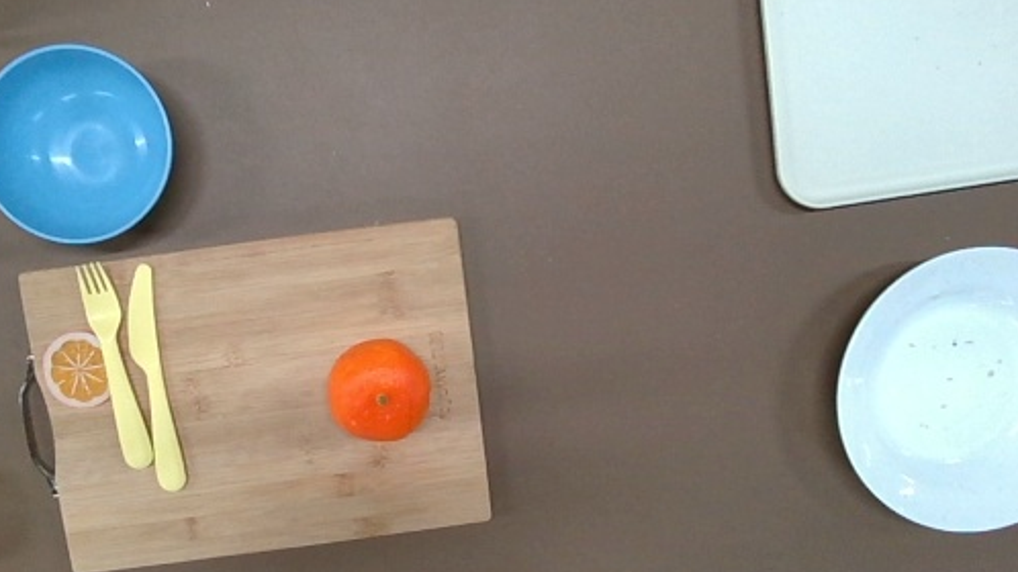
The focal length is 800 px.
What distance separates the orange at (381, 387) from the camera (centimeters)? Roughly 54.7 centimeters
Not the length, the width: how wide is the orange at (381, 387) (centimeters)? Roughly 7.2 centimeters
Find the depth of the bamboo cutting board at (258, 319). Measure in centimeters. Roughly 59.6 centimeters
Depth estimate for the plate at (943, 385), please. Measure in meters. Roughly 0.627 meters
